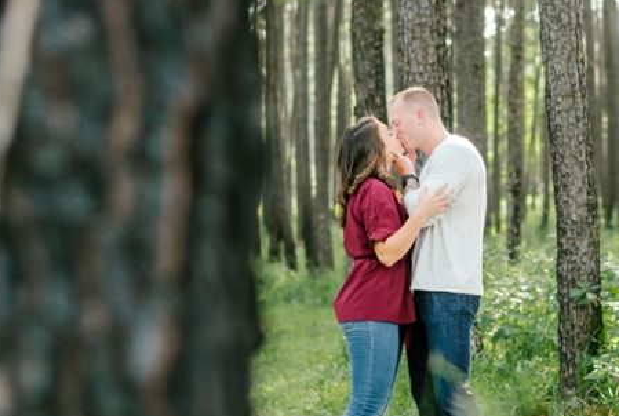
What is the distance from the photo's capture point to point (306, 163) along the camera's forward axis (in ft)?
70.2

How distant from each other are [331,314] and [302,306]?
1.35 meters

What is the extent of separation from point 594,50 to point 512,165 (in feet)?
41.0

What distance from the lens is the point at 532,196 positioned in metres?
36.4

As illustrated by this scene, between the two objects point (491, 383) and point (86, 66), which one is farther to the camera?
point (491, 383)

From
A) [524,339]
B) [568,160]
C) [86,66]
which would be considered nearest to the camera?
[86,66]

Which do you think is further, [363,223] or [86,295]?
[363,223]

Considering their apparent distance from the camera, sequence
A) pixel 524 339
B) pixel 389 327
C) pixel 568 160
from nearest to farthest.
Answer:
pixel 389 327 → pixel 568 160 → pixel 524 339

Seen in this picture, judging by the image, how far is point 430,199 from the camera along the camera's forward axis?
635 centimetres

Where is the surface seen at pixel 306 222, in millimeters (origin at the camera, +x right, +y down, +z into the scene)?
(-35, 218, 19943)

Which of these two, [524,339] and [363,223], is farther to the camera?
[524,339]

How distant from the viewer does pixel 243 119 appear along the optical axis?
6.55 ft

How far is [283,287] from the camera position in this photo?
57.0 ft

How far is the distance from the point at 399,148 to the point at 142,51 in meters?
4.89

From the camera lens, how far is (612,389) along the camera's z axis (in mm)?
8244

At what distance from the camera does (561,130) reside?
335 inches

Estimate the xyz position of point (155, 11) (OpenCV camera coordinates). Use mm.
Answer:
(-223, -285, 1920)

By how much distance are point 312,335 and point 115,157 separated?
11693 millimetres

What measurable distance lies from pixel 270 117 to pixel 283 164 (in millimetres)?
4535

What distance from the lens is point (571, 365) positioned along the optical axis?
8802mm

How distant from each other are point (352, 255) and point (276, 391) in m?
4.24

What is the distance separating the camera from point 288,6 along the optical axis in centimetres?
2950

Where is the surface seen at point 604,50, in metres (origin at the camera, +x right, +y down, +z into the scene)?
(6.03, -3.23, 26.44)
